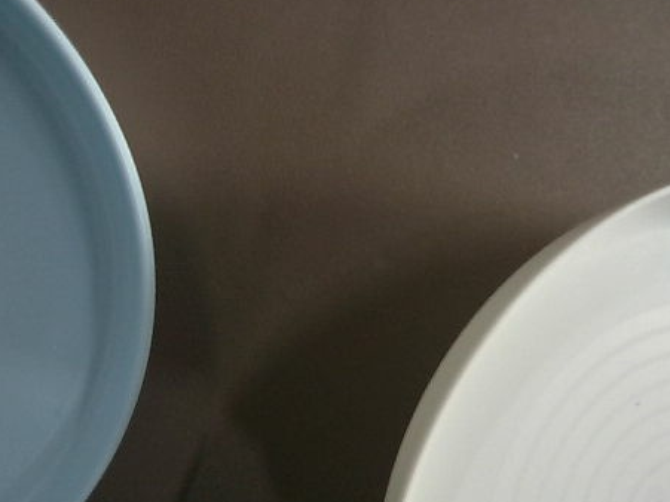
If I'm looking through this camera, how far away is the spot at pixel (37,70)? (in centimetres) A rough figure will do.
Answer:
16 centimetres
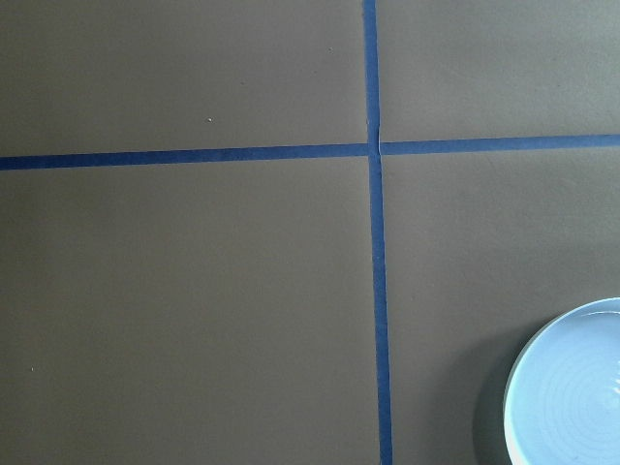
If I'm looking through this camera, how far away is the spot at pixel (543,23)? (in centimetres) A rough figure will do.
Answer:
37 centimetres
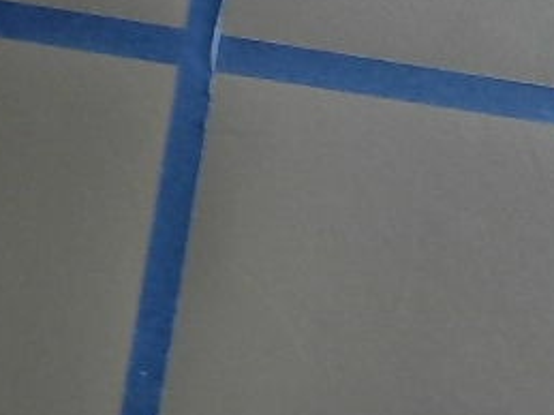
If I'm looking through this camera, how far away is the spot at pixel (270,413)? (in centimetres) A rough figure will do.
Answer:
27 centimetres
